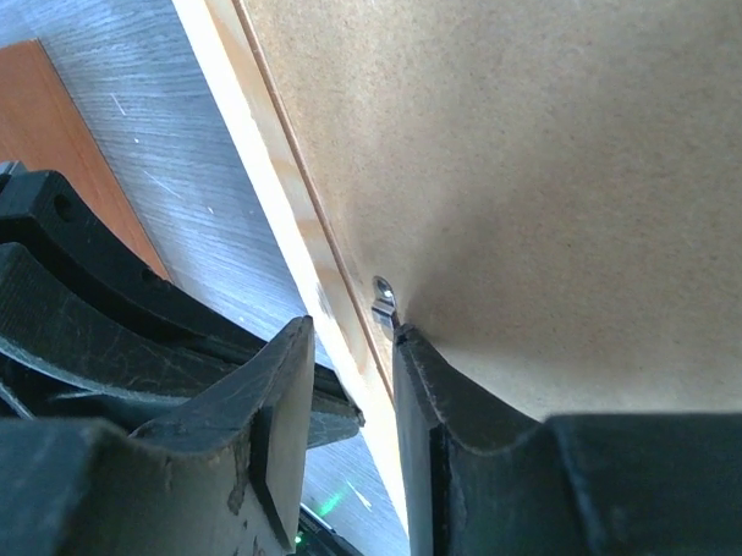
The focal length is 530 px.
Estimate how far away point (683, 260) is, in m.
0.08
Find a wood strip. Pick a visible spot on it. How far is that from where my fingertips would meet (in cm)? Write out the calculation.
Where the fingertips would meet: pixel (352, 333), depth ≈ 14.9 cm
Wood strip: pixel (205, 0), depth ≈ 12.4 cm
Ahead = object depth - fingertip depth = 12.4 - 14.9 = -2.5 cm
Right of the fingertips ≈ -3.4 cm
Down from the fingertips ≈ -8.1 cm
Total distance = sqrt(ahead^2 + right^2 + down^2) = sqrt((-2.5)^2 + (-3.4)^2 + (-8.1)^2) = 9.1 cm
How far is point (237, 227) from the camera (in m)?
0.22
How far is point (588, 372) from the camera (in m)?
0.11
